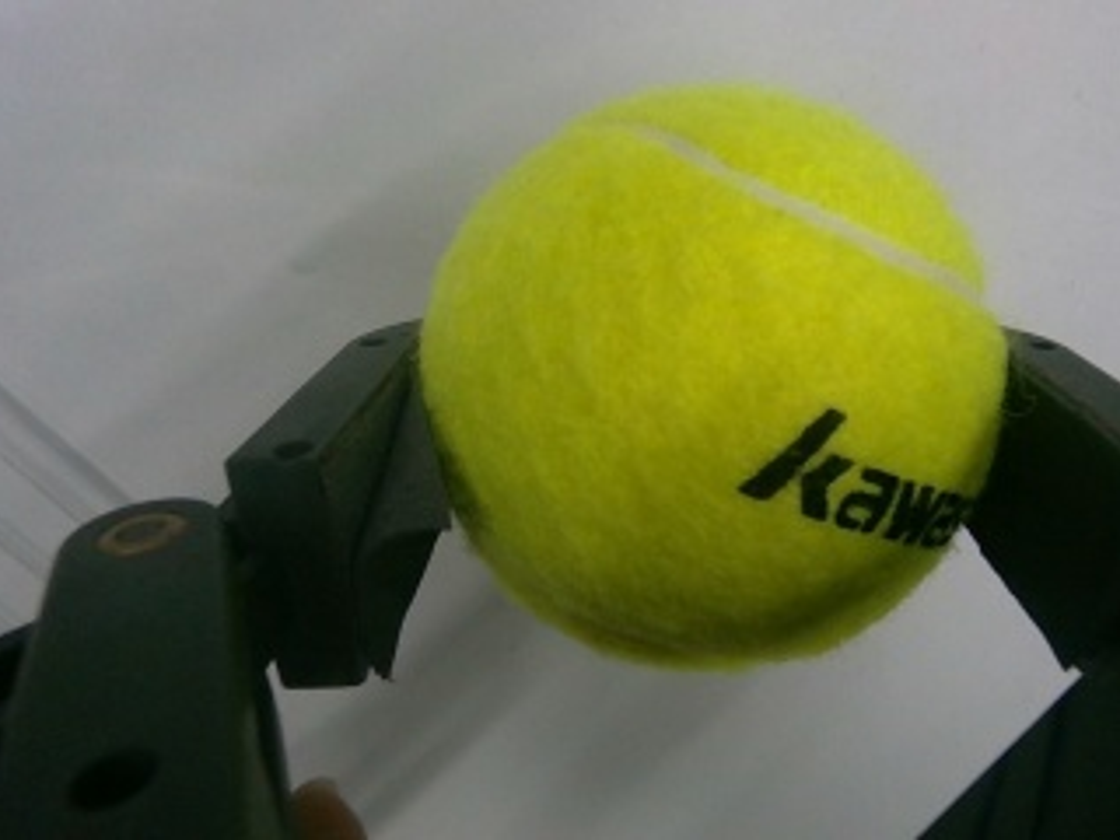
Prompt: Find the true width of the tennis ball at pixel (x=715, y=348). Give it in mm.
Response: 52

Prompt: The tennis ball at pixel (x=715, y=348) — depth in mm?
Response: 58

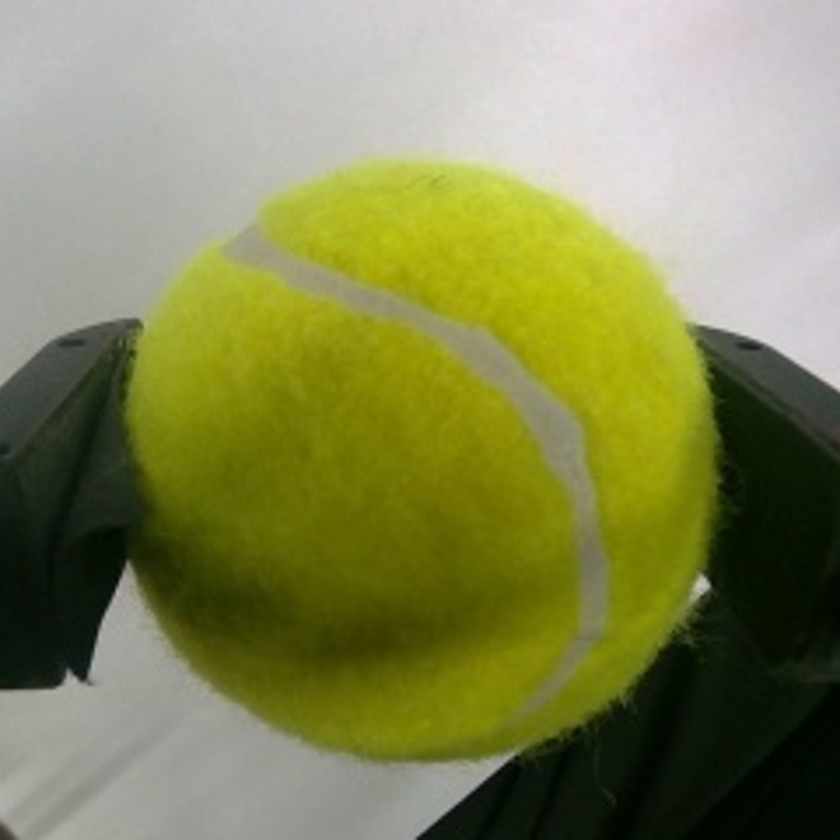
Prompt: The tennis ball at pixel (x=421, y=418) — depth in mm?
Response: 74

